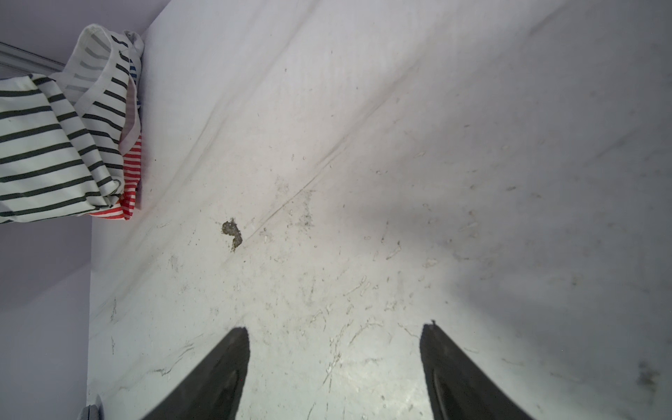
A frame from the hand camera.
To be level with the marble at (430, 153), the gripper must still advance 6 centimeters.
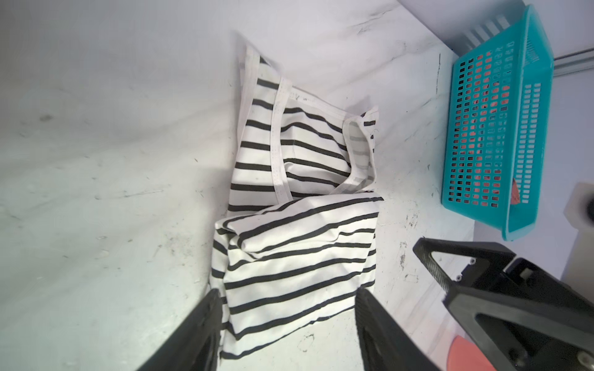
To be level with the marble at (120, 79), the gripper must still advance 10 centimeters.
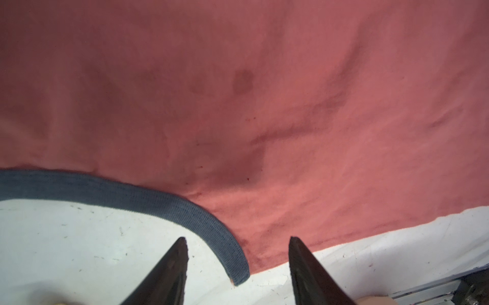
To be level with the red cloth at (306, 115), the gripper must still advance 5 centimeters.
